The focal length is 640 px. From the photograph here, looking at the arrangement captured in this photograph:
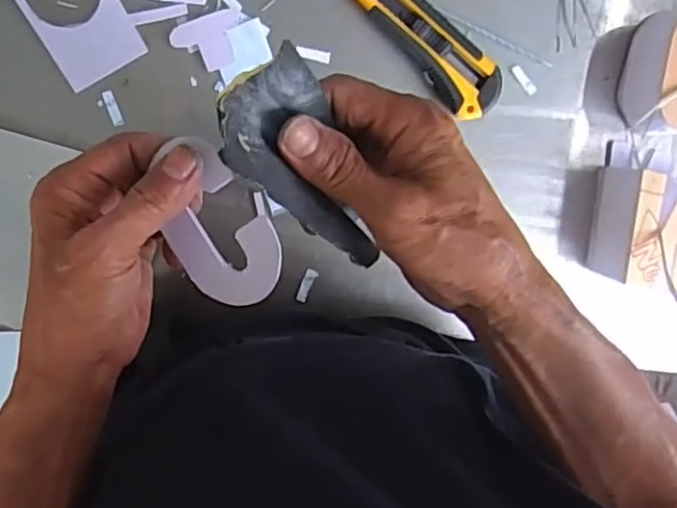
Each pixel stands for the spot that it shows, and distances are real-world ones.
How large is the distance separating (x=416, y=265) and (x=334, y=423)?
0.081m

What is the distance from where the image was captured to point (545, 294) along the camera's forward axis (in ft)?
0.955

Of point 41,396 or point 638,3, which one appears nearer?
point 41,396

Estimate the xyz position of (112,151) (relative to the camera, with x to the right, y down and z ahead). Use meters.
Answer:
(-0.108, -0.049, 0.292)

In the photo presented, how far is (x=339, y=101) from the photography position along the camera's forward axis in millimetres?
286

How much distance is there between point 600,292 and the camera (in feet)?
1.669

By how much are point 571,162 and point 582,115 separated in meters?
0.035

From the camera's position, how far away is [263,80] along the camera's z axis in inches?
10.11

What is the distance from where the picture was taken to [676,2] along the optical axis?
50.9 centimetres

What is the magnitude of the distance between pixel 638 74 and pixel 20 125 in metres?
0.450

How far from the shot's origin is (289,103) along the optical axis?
274 mm

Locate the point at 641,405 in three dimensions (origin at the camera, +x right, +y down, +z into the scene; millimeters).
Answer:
(133, 67, 311)

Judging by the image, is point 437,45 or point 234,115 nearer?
point 234,115

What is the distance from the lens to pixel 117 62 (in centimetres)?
42.3

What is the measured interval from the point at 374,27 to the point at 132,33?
0.562 ft

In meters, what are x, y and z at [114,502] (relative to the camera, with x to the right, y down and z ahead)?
(-0.104, 0.115, 0.288)

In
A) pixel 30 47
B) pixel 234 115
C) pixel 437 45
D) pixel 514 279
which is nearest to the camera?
pixel 234 115

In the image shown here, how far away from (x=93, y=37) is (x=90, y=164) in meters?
0.175

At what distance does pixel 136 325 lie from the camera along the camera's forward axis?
31.3 cm

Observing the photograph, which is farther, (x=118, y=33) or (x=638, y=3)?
(x=638, y=3)

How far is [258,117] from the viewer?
27.1cm

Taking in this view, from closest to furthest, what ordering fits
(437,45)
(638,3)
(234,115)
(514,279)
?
1. (234,115)
2. (514,279)
3. (437,45)
4. (638,3)

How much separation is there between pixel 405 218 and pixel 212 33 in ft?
0.803
